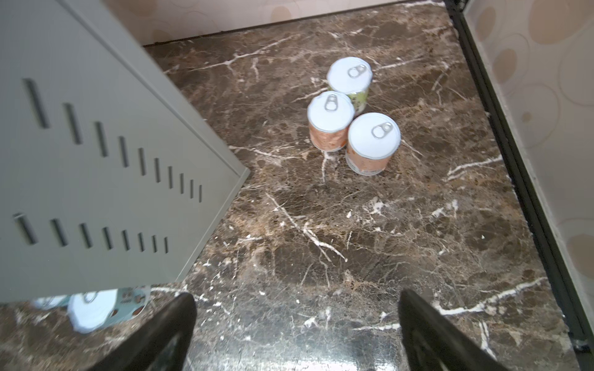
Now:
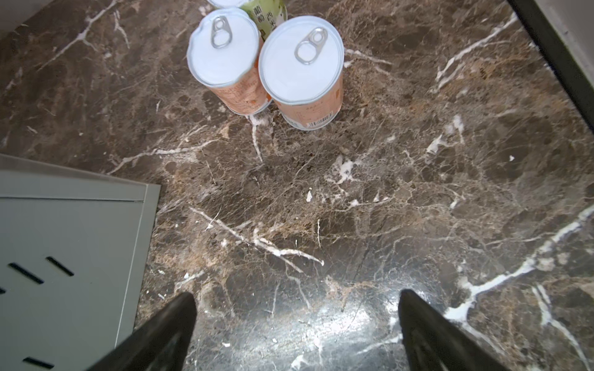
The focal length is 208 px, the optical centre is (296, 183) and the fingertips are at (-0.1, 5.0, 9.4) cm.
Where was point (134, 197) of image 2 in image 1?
[239, 172]
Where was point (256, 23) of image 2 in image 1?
[353, 105]
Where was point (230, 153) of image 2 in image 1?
[304, 169]
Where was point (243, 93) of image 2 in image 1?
[331, 139]
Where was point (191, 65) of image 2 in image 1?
[309, 113]
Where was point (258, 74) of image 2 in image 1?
[346, 133]
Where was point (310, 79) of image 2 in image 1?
[376, 147]
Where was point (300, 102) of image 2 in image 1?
[367, 156]
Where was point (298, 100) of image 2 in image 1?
[366, 155]
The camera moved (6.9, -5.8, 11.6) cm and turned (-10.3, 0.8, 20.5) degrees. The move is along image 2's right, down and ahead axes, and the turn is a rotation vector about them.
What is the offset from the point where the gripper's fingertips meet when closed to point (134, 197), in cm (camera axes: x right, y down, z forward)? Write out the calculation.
Same point in image 1: (239, 172)
Lens distortion: small
Without the rotation = (239, 172) rotated by (10.3, -0.8, -20.5) degrees = (228, 156)
Parallax in x = 228 - 134 = 94 px
Pixels from centre = 228 - 296 = -68 px
Depth = (focal length · move right - pixels from centre · move ahead) / parallax = (208 · 6.9 - (-68) · 11.6) / 94 = (1435.2 - (-788.8)) / 94 = 2224 / 94 = 23.7 cm
Right of the camera ≈ -18.6 cm
Down from the camera ≈ 1.5 cm
From the fingertips = (right, down, depth) - fingertips = (-18.6, 1.5, 23.7) - (-0.1, 5.0, 9.4) = (-18.5, -3.5, 14.3) cm
Would the fingertips close on that exact spot? no
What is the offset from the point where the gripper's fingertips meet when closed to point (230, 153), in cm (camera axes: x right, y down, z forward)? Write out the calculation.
Same point in image 1: (304, 169)
Lens distortion: small
Without the rotation = (304, 169) rotated by (10.3, -0.8, -20.5) degrees = (289, 130)
Parallax in x = 289 - 230 = 59 px
Pixels from centre = 289 - 296 = -7 px
Depth = (focal length · move right - pixels from centre · move ahead) / parallax = (208 · 6.9 - (-7) · 11.6) / 59 = (1435.2 - (-81.2)) / 59 = 1516.4 / 59 = 25.7 cm
Right of the camera ≈ -8.2 cm
Down from the camera ≈ -3.4 cm
From the fingertips = (right, down, depth) - fingertips = (-8.2, -3.4, 25.7) - (-0.1, 5.0, 9.4) = (-8.1, -8.4, 16.3) cm
Would the fingertips close on that exact spot? no
